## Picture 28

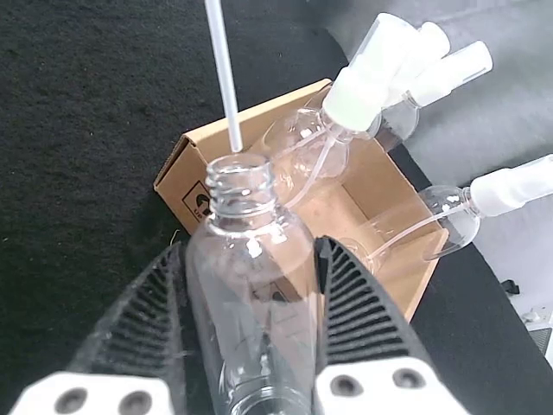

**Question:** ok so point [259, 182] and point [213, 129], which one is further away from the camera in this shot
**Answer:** Point [213, 129].

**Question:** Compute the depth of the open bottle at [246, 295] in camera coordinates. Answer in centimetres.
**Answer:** 11.5cm.

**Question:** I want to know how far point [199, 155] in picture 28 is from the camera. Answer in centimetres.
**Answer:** 19.7cm.

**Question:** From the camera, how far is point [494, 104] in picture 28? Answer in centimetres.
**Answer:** 51.2cm.

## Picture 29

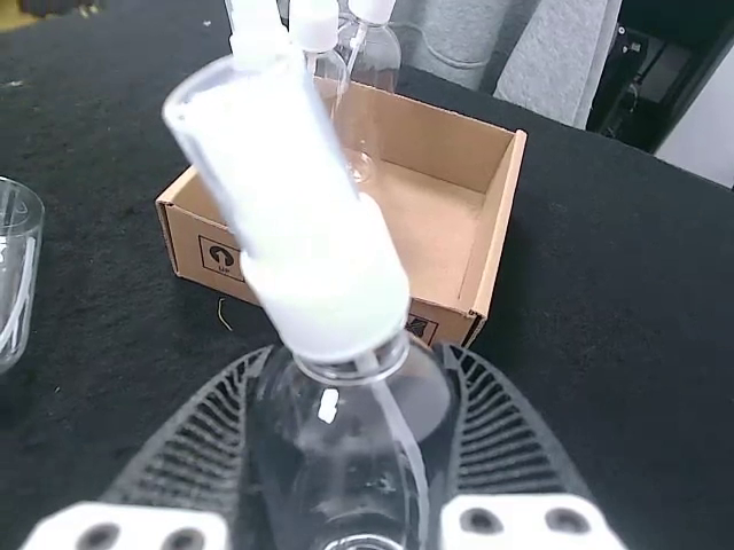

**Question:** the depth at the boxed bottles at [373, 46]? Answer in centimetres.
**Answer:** 27.5cm.

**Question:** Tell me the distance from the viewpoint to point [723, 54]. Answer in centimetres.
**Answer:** 149.7cm.

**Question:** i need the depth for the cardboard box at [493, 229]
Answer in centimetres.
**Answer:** 25.3cm.

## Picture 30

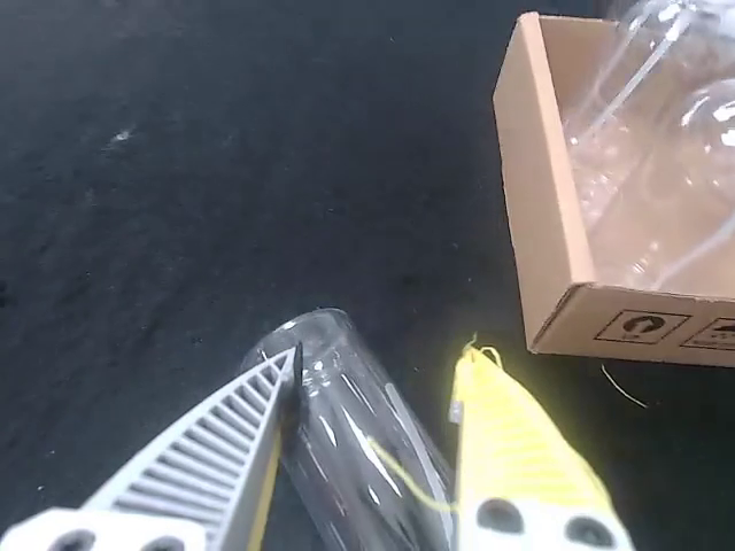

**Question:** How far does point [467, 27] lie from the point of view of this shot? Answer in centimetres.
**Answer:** 33.1cm.

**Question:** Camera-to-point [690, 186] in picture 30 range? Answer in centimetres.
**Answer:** 16.6cm.

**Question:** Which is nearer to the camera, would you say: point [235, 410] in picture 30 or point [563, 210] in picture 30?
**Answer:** Point [235, 410] in picture 30.

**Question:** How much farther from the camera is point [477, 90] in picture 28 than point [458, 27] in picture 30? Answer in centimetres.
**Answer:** 18.7cm.

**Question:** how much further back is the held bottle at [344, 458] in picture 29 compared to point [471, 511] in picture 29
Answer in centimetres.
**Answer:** 2.0cm.

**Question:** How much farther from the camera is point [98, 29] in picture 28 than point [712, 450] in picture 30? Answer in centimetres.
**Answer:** 7.0cm.

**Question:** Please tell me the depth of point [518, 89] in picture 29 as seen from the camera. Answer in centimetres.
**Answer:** 58.0cm.

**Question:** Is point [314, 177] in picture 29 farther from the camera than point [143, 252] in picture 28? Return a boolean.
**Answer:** False

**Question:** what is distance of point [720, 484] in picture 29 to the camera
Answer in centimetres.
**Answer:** 24.1cm.

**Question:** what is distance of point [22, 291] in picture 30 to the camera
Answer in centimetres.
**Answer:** 21.6cm.

